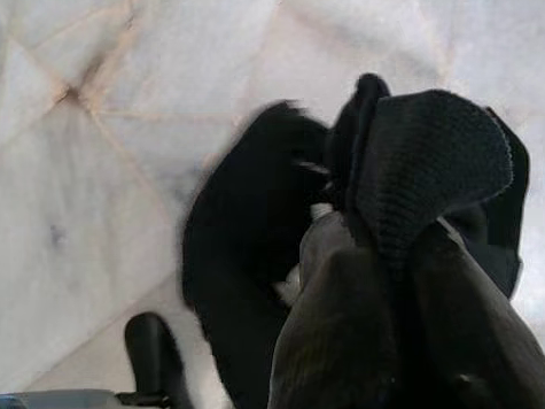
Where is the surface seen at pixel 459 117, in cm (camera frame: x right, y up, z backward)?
(3.1, 1.5, -7.5)

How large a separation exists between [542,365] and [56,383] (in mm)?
747

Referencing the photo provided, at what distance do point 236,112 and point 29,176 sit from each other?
1.064 ft

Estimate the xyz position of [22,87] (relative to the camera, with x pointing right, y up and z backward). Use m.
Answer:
(-0.373, 0.174, -0.712)

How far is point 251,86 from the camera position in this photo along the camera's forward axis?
0.656 metres

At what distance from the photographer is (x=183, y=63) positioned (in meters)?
0.673

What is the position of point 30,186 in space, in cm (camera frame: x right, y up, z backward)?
(-35.6, 2.6, -70.2)

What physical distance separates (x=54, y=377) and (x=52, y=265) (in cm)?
15.8

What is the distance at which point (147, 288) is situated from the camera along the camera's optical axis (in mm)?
662

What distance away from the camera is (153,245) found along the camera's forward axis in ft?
2.195

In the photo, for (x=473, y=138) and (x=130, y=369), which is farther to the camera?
(x=130, y=369)

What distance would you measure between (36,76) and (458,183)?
0.765m

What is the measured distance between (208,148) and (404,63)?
0.980ft

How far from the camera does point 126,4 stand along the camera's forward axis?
69.1cm

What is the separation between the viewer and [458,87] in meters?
0.615

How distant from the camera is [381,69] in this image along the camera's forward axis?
2.067ft

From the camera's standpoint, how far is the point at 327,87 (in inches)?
25.19

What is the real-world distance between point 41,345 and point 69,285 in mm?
95

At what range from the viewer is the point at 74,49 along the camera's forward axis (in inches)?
27.59

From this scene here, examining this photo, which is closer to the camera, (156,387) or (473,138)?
(473,138)
